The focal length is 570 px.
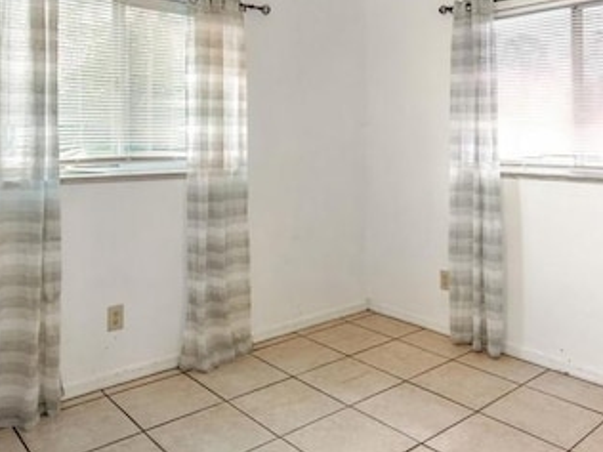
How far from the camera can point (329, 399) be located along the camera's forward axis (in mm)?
2828

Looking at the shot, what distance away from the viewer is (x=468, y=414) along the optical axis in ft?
8.79

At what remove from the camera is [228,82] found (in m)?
3.05

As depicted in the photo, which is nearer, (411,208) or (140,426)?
(140,426)

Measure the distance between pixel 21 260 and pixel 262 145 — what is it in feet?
4.86

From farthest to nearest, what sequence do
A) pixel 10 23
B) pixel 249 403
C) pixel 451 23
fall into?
pixel 451 23, pixel 249 403, pixel 10 23

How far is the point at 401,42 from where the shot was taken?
3.64 m

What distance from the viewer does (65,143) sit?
8.80ft

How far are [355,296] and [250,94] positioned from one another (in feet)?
5.38

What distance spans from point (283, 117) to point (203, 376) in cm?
156

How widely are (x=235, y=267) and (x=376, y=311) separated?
1.31 metres

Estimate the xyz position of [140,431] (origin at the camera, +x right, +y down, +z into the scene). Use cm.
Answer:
(-69, 86, 253)

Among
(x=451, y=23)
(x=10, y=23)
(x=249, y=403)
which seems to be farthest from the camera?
(x=451, y=23)

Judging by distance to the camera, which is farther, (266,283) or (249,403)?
(266,283)

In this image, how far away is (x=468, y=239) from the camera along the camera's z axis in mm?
3280

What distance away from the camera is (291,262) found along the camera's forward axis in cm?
366

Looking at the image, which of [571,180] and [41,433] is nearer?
[41,433]

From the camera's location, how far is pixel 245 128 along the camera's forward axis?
3.15m

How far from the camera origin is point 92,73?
2.71 m

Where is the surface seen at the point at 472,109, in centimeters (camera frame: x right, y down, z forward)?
(97, -67, 317)

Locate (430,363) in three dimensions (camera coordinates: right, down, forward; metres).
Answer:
(0.71, 0.74, 3.24)

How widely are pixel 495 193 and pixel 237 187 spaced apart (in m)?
1.42

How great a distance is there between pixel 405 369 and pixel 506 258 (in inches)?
33.1
